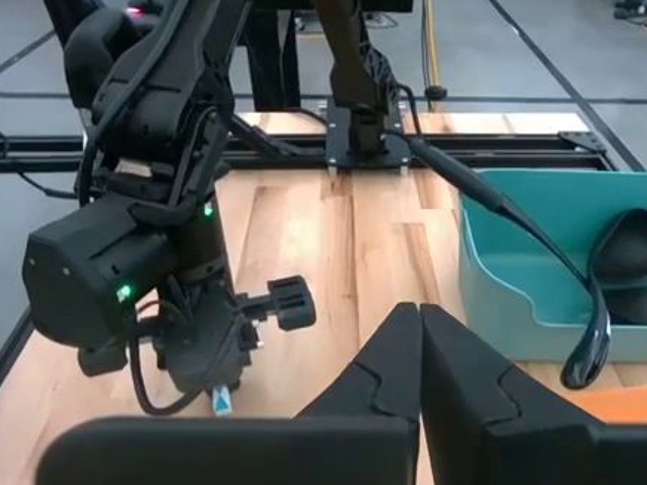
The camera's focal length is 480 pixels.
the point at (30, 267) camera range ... 29.2 cm
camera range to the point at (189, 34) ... 32.0 cm
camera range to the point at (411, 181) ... 70.6 cm
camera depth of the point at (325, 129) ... 81.0 cm
